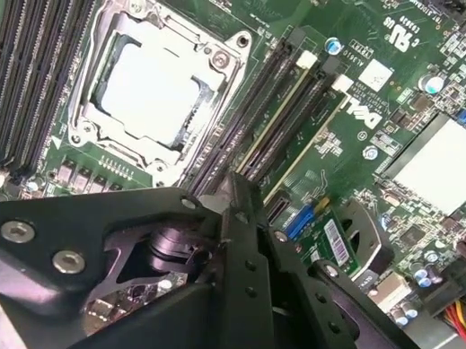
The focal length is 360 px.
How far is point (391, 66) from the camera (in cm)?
17.7
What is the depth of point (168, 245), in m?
0.114
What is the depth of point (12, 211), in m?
0.078
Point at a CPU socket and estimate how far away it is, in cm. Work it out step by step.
Position in the image: (157, 82)
Opposite edges: (80, 70), (221, 114)
Apparent span = sqrt((221 - 80)^2 + (114 - 70)^2) = 148 px
True span: about 7.8 cm
Distance from the camera = focal length * true span / apparent span = 360 * 7.8 / 148 = 19.0 cm
